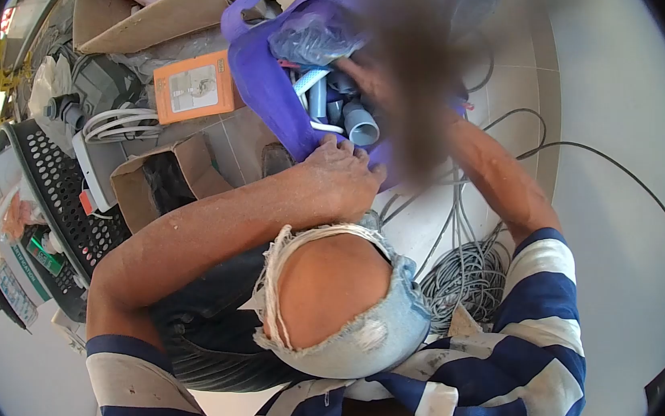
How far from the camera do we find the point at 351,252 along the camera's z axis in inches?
6.09

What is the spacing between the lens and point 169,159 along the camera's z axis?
436 mm

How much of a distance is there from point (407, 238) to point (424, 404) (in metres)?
0.534

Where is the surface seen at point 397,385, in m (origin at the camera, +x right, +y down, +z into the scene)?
(0.053, 0.141, 0.156)

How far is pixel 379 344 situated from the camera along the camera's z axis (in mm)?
133

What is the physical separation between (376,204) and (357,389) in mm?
444

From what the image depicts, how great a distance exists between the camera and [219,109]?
36.4 centimetres

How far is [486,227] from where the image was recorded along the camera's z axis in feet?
2.133

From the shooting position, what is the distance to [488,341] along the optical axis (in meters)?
0.180

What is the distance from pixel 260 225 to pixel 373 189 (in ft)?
0.437

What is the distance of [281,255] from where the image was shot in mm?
186

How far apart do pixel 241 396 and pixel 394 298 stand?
0.987 feet

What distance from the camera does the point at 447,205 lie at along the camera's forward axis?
1.951 feet

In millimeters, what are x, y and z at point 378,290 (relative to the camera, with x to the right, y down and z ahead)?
(27, 49, 139)

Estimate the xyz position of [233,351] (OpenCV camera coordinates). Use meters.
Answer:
(-0.127, 0.185, 0.263)

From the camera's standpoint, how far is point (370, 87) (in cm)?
31.3

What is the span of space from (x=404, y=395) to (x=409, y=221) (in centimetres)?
50.5
